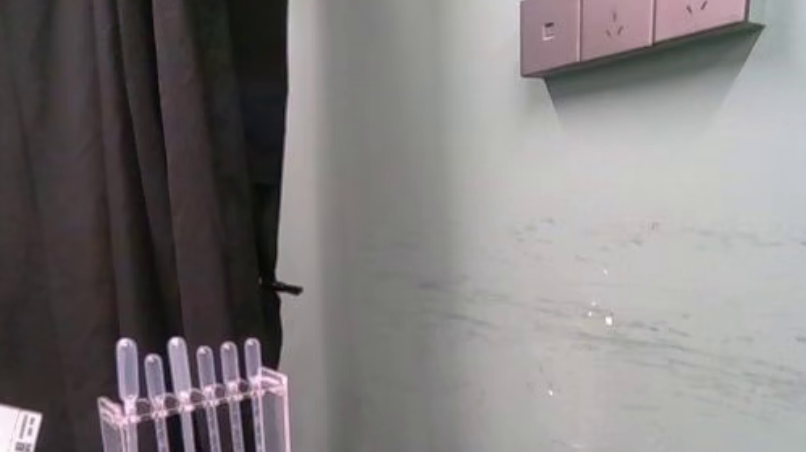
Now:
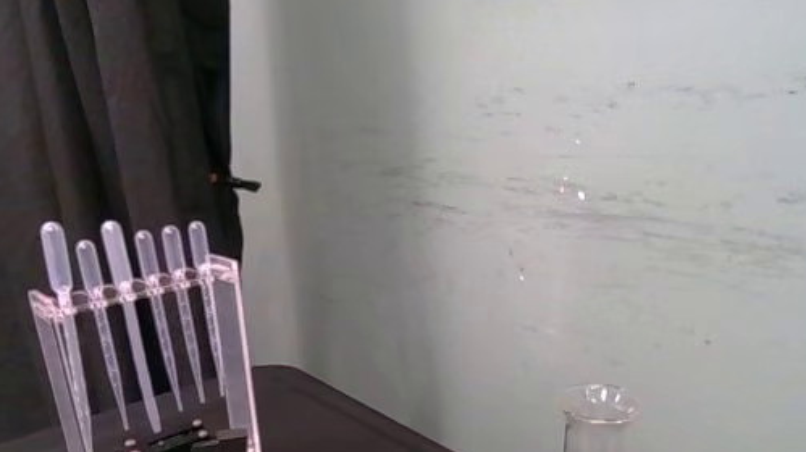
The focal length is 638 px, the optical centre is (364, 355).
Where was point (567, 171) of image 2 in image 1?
[596, 298]
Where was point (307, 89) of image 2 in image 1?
[351, 205]
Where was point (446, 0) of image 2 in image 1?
[484, 139]
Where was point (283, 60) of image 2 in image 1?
[330, 178]
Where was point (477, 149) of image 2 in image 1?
[510, 271]
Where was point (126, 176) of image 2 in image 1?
[184, 283]
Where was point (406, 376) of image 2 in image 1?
out of view
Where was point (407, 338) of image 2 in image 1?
[437, 443]
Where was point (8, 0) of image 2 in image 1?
[93, 125]
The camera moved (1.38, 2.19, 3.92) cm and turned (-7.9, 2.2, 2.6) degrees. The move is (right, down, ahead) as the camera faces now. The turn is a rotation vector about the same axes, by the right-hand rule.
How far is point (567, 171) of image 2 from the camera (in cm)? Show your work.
Match in image 1: (596, 298)
Lens distortion: small
Corrected for the turn = (596, 298) rotated by (7.9, -2.2, -2.6) degrees = (569, 199)
Shift in y = 199 - 171 = 28 px
Pixels from centre = 199 - 355 = -156 px
Depth = (focal length · move down - pixels from centre · move ahead) / shift = (638 · 2.19 - (-156) · 3.92) / 28 = (1397.22 - (-611.52)) / 28 = 2008.74 / 28 = 71.7 cm
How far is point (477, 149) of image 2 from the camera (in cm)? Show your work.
Match in image 1: (510, 271)
Lens distortion: small
Corrected for the turn = (510, 271) rotated by (7.9, -2.2, -2.6) degrees = (482, 174)
Shift in y = 174 - 149 = 25 px
Pixels from centre = 174 - 355 = -181 px
Depth = (focal length · move down - pixels from centre · move ahead) / shift = (638 · 2.19 - (-181) · 3.92) / 25 = (1397.22 - (-709.52)) / 25 = 2106.74 / 25 = 84.3 cm
